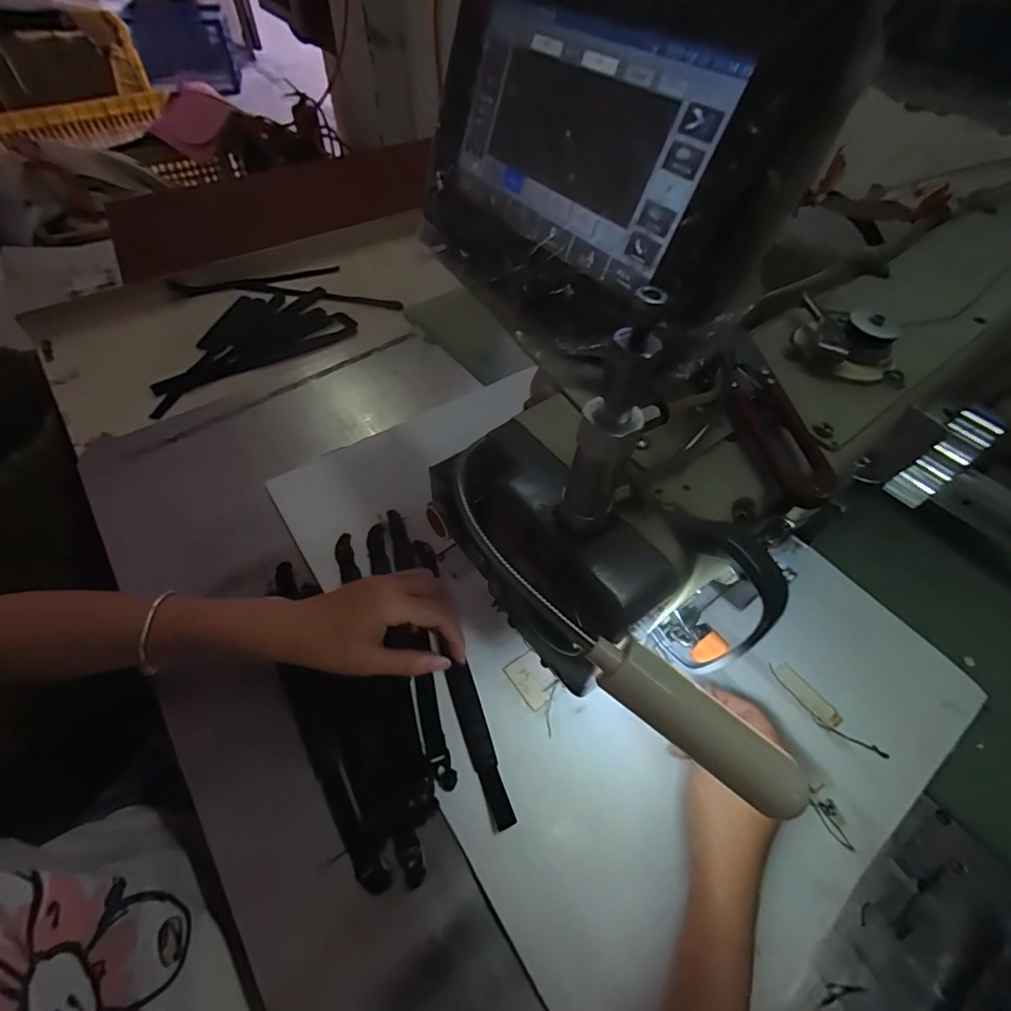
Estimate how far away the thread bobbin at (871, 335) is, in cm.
25.3
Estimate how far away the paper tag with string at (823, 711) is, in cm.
38.1
